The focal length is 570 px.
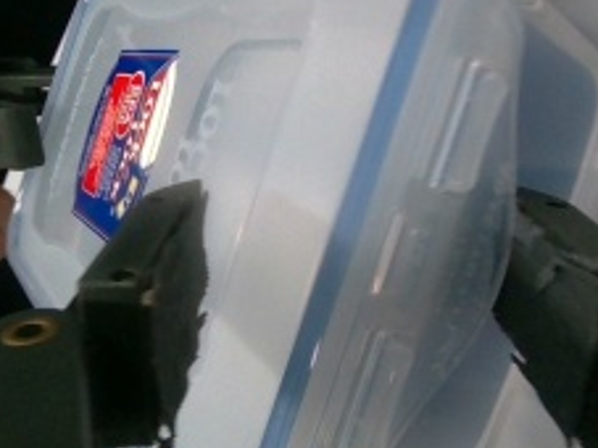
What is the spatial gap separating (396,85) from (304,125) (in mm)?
24

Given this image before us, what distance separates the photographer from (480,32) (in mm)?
84

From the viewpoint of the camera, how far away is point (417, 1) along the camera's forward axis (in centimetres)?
8.4

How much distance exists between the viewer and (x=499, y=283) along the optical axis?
0.09m

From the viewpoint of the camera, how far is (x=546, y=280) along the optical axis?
79 millimetres

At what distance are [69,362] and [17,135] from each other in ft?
0.55

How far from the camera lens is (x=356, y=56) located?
9.6 cm

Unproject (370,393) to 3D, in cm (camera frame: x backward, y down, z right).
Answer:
(-9.2, 2.7, 1.1)

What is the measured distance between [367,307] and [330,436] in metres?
0.02

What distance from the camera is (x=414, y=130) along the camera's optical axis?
83mm

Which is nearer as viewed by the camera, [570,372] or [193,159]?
[570,372]

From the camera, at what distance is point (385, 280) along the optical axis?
0.09m

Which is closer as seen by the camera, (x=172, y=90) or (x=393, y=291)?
(x=393, y=291)

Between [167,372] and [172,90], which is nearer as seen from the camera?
[167,372]

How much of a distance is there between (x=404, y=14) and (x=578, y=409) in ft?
0.20

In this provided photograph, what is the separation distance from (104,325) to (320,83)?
5.6cm

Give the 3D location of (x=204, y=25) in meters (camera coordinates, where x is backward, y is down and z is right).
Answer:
(-0.139, -0.049, -0.023)

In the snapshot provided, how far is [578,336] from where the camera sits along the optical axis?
7.3 centimetres

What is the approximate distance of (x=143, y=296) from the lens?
0.07m

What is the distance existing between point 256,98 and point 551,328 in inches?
2.73

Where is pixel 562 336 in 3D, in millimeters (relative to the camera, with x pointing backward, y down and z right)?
(-76, 15, 35)
